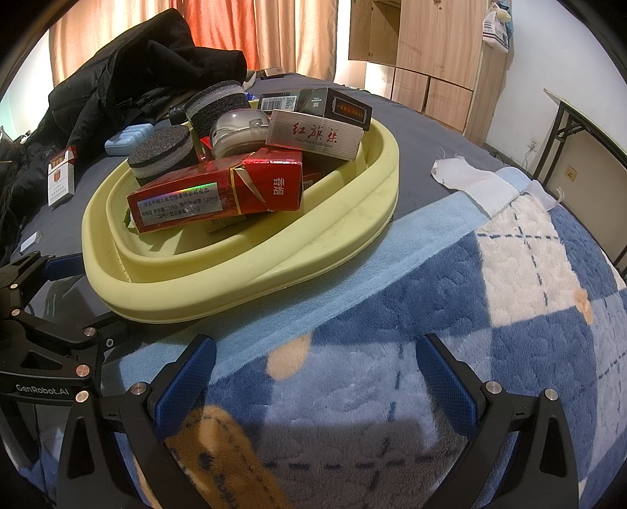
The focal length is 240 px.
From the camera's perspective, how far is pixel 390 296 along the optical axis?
0.123 m

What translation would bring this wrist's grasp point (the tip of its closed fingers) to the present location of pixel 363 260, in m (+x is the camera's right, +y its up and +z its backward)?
(0.027, 0.037, -0.008)

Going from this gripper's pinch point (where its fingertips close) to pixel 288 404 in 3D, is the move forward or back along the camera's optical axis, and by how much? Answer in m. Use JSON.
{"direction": "back", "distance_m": 0.041}

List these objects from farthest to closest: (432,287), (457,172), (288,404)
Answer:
(457,172) > (432,287) > (288,404)

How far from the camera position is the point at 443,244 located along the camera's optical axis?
5.85 inches

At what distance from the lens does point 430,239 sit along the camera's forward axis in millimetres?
150

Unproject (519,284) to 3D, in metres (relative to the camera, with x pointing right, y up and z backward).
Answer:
(0.141, -0.016, -0.127)

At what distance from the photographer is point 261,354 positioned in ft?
0.341

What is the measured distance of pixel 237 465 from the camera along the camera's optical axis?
0.072 meters

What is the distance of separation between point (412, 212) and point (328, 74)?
92.62 inches

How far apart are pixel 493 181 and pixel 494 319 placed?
0.550 ft

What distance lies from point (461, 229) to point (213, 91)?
0.226 metres

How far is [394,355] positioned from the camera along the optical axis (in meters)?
0.100

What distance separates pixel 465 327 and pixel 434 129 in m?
0.318

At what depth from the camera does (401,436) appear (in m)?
0.079

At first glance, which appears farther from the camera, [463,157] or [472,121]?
[472,121]

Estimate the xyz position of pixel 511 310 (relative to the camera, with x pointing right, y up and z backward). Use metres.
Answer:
(0.122, -0.031, -0.115)

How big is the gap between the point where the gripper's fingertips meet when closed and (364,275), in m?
0.038

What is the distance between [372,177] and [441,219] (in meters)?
0.072

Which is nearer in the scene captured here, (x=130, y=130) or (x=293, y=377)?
(x=293, y=377)

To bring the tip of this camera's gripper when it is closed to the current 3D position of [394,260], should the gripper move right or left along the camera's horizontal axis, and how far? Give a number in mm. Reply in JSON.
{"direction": "right", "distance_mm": 45}

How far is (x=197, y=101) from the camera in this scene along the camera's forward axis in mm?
160

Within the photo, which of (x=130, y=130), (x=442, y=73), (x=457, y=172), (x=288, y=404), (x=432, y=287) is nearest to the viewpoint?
(x=288, y=404)

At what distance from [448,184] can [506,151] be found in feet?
6.523

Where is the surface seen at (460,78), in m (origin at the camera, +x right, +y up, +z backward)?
(1.002, 1.248, -1.121)

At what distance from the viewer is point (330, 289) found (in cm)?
12.6
